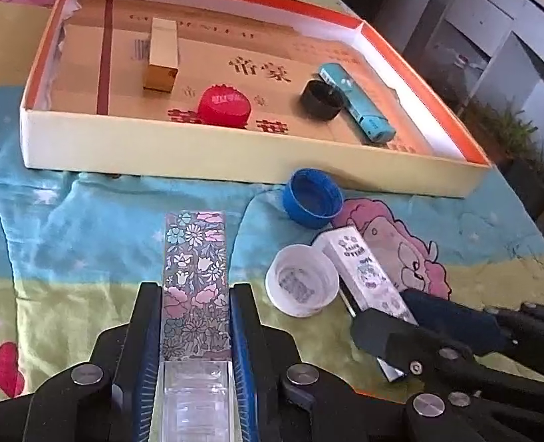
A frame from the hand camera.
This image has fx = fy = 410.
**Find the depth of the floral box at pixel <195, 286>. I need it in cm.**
11.7 cm

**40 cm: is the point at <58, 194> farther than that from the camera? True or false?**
false

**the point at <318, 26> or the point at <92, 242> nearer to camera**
the point at <92, 242>

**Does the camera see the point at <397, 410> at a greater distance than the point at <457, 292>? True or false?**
false

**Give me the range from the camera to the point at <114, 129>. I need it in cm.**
15.8 cm

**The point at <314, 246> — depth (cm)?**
19.2 cm

